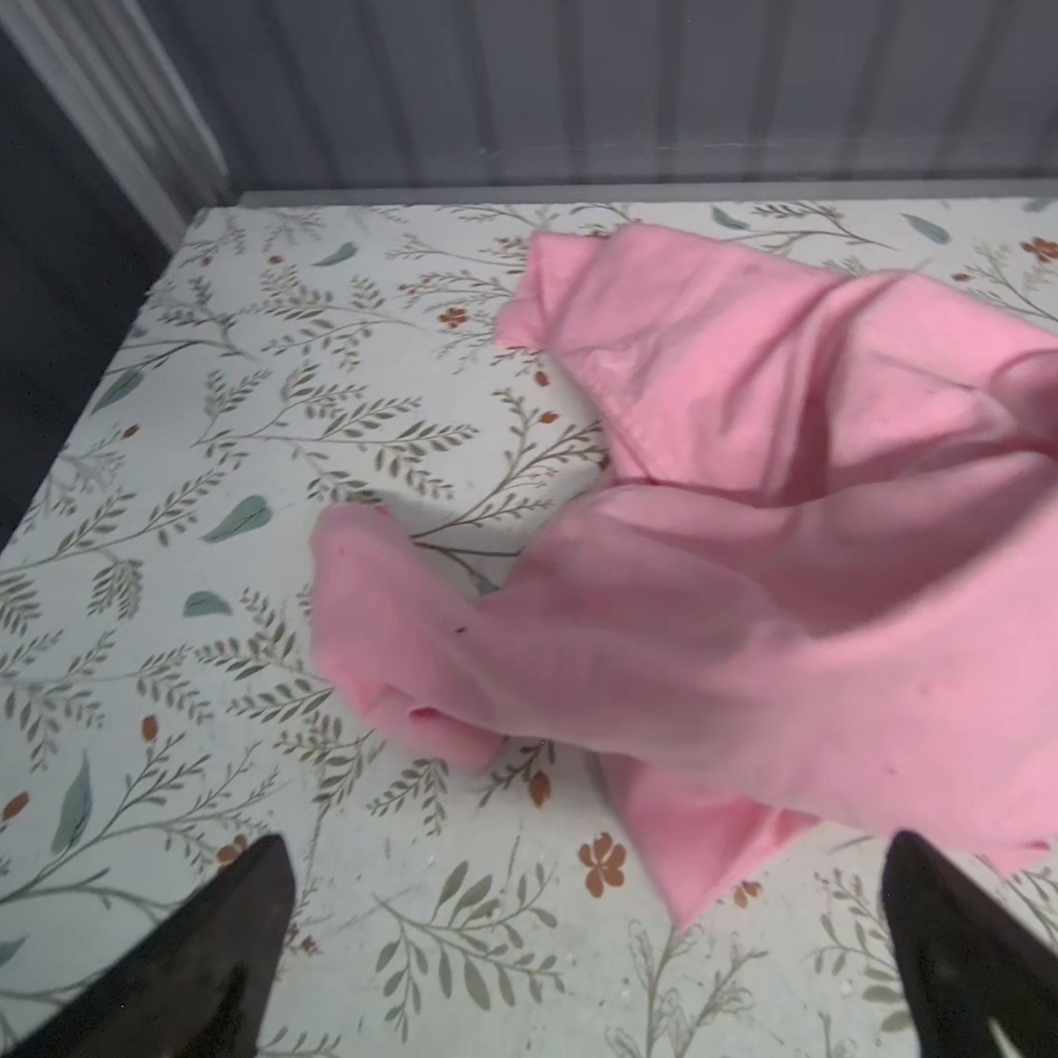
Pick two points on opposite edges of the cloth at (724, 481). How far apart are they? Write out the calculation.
Real size ≈ 23.6 cm
Opposite edges: (705, 239), (756, 868)
Size in pixels = √((756 − 705)² + (868 − 239)²) = 631 px
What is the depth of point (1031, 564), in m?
0.133
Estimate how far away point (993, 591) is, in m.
0.131
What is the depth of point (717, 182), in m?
0.384
